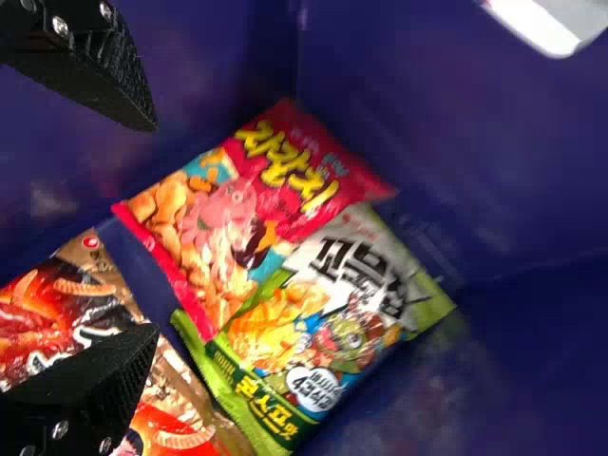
- Depth estimate for the point at (426,362), please.
(A) 22in (B) 7in (C) 12in
- (C)
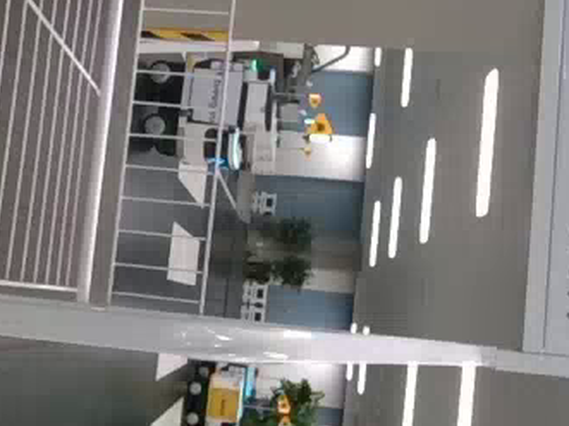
- Depth estimate for the point at (217,342), please.
(A) 7in (B) 24in (C) 11in (D) 16in
- (C)
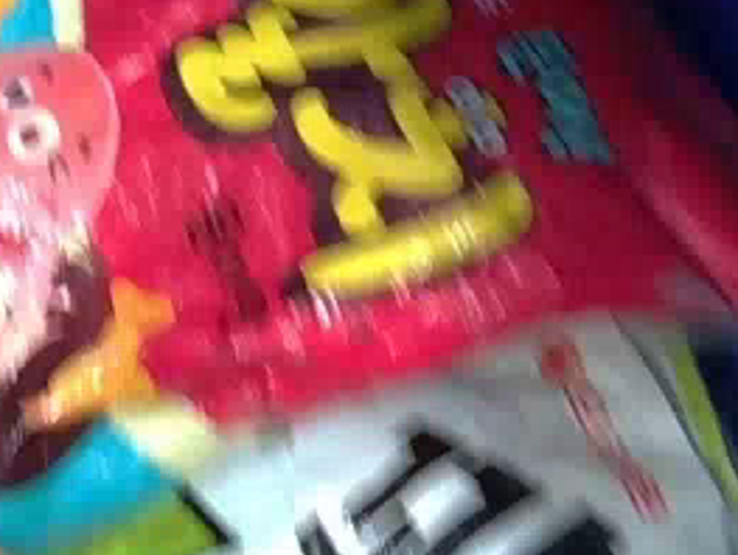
- Depth estimate for the pink octopus at (318,113), please.
(A) 8in (B) 4in
- (A)
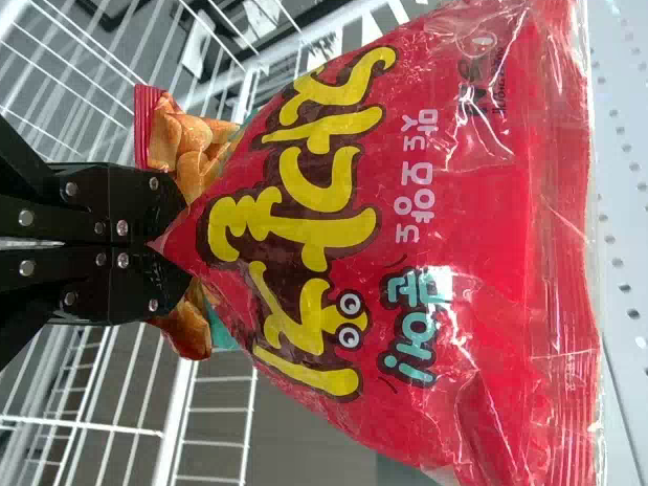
- Depth estimate for the point at (646,433), please.
(A) 2in (B) 4in (C) 8in (D) 16in
- (C)
